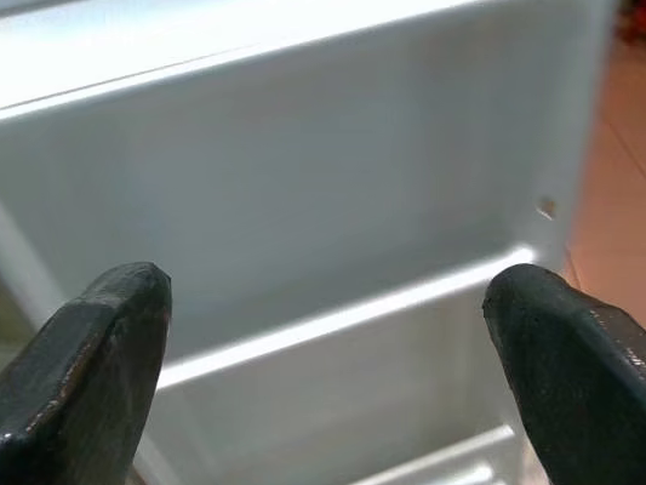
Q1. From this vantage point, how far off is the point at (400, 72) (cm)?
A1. 29.3 cm.

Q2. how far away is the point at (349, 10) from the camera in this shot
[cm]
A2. 25.3 cm.

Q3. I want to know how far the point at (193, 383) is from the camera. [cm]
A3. 35.7 cm.

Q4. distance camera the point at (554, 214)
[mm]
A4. 384 mm.

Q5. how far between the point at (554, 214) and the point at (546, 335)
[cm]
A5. 33.5 cm.

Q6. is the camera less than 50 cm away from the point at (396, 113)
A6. Yes.

